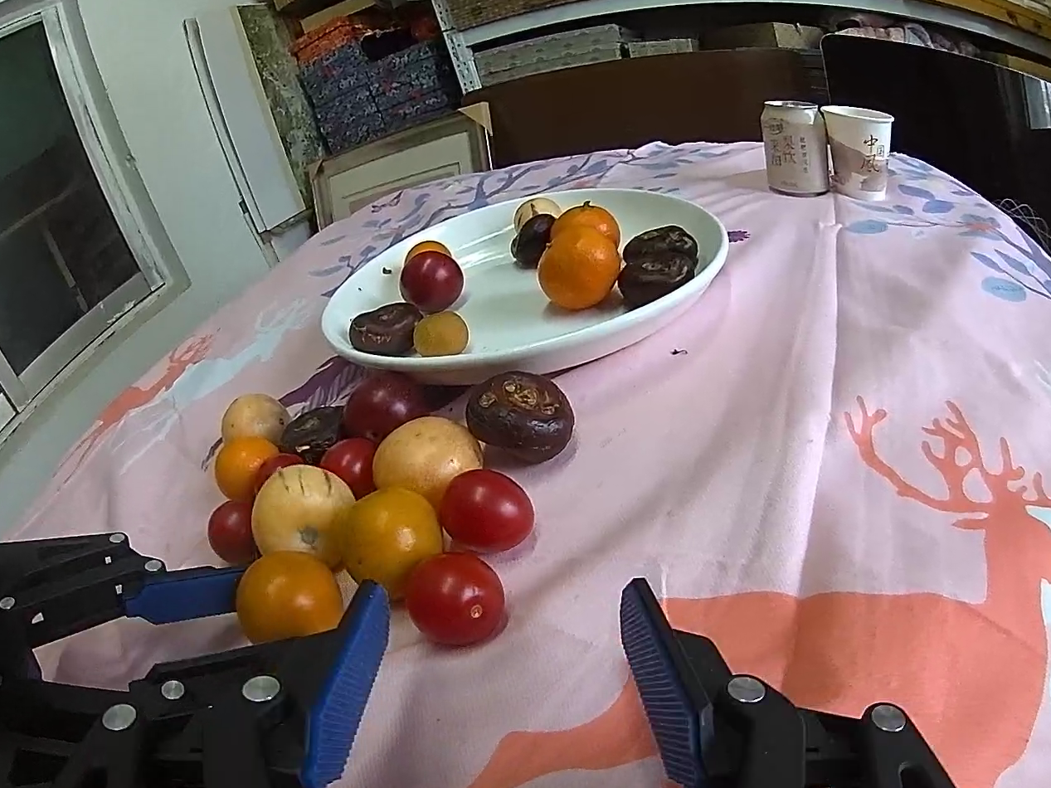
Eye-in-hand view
Which should a helper touch first if told to work through the objects from left to right in this photo, the red tomato at [454, 593] or the paper cup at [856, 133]?
Answer:
the red tomato
After swapping the positions of the paper cup and the dark purple-brown fruit at [519, 414] in an editor, which side of the dark purple-brown fruit at [519, 414] is the paper cup on, right or left?
Answer:
left
